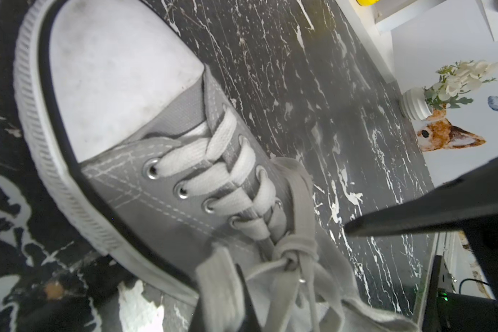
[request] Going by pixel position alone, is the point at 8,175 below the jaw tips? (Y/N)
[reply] N
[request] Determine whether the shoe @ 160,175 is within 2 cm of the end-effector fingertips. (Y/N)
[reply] N
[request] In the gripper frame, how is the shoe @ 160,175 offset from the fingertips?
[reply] left by 2.6 cm; up by 3.4 cm; forward by 1.5 cm
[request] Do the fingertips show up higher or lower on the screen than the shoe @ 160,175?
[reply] lower
